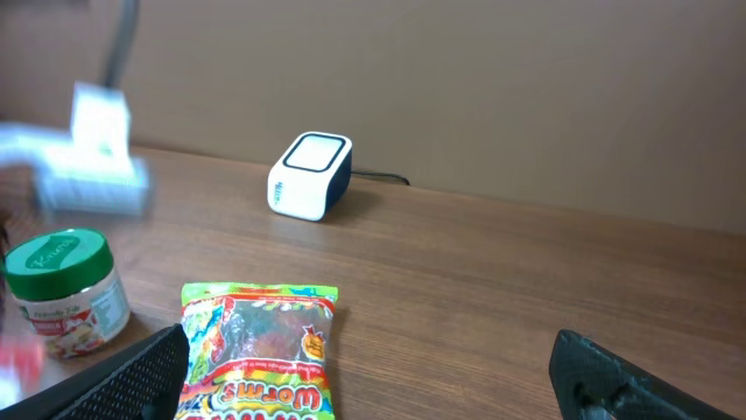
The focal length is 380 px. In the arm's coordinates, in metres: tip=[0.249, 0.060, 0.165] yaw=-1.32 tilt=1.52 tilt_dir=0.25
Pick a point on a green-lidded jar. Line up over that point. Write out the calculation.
Green-lidded jar: at (64, 286)
Spot straight below the gripper: below the image
Gap right in the image ≈ -0.219 m
Gap up in the image ≈ 0.146 m
Image right, in the arm's axes = (cos(yaw), sin(yaw)) = (cos(-1.32), sin(-1.32)) = (0.248, -0.969)
Image up, in the arm's axes = (-sin(yaw), cos(yaw)) = (0.969, 0.248)
Move = gap right * image right + gap up * image up = -0.219 * (0.248, -0.969) + 0.146 * (0.969, 0.248) = (0.087, 0.248) m
Target = tip + move = (0.249, 0.060) + (0.087, 0.248) = (0.336, 0.308) m
Distance to move = sqrt(0.087^2 + 0.248^2) = 0.263 m
Lined up before the move (within 0.02 m)? 0.263 >= 0.02, so no
